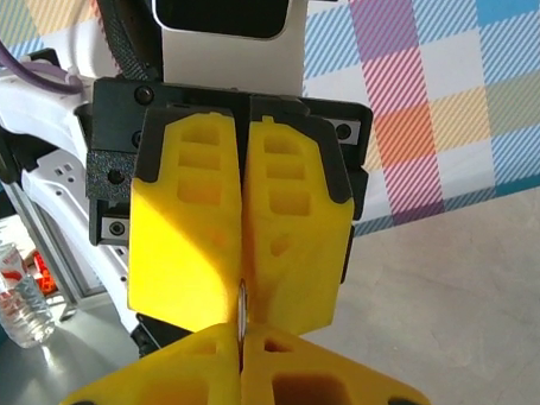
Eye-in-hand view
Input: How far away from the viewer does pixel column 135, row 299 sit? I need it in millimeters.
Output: Roughly 109 mm.
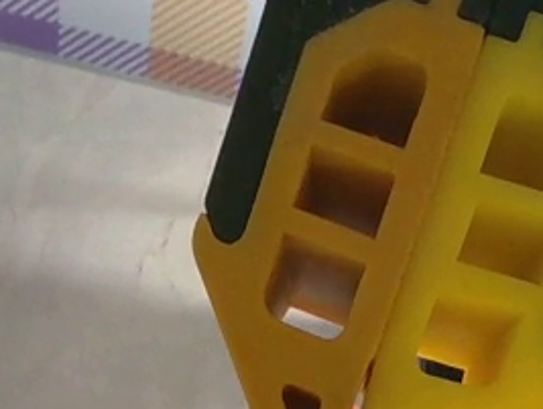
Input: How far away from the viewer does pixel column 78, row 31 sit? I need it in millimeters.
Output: Roughly 790 mm.
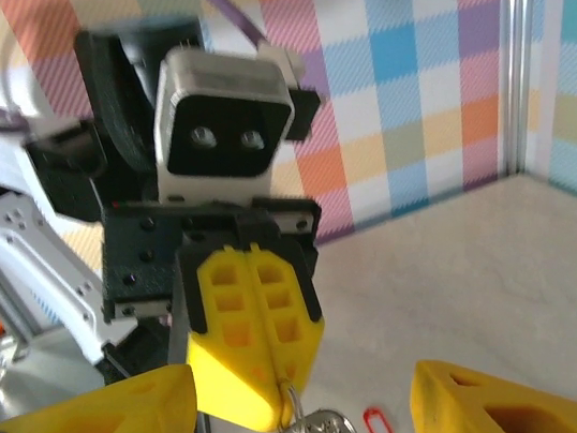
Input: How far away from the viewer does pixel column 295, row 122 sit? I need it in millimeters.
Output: Roughly 161 mm.
